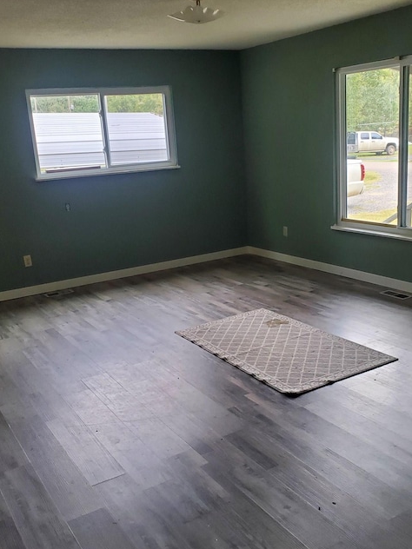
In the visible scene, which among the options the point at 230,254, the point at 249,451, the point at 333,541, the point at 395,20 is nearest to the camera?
the point at 333,541

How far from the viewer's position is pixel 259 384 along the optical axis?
3327 mm

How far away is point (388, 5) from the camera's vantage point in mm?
4403

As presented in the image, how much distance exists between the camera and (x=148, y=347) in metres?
4.04

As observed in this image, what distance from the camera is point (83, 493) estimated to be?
2386mm

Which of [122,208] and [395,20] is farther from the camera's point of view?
[122,208]

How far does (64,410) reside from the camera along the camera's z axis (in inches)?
125

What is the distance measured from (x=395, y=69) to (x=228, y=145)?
2351 mm

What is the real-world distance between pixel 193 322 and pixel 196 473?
2122mm

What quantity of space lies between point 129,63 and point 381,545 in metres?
5.28

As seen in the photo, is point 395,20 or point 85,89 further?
point 85,89

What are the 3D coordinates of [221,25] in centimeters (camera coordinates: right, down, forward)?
(13, -211, 479)

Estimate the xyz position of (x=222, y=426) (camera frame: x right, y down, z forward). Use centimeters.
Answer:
(9, 80, 286)

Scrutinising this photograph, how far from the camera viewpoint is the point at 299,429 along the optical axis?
9.07ft

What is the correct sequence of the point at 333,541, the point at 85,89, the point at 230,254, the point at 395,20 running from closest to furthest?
the point at 333,541 < the point at 395,20 < the point at 85,89 < the point at 230,254

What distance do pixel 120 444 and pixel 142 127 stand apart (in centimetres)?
421

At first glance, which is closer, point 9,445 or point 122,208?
point 9,445

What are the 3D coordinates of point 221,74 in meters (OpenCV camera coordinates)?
(0.18, -2.30, 6.46)

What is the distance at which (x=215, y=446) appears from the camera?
2.68 m

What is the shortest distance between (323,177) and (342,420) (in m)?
3.38

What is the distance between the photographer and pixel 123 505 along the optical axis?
7.49 feet

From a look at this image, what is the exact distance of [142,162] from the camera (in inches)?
244

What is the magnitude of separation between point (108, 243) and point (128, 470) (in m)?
3.82
